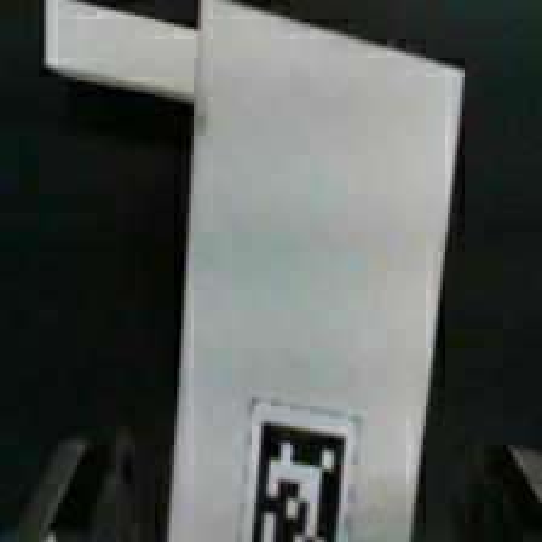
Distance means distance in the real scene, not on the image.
The straight-line distance between pixel [151, 470] and pixel [521, 395] is 281 millimeters.
The estimated depth of pixel [151, 470] from the camera is 261 millimeters.
Of the two, pixel [221, 390] and pixel [141, 73], the one nearest the camera is pixel [221, 390].
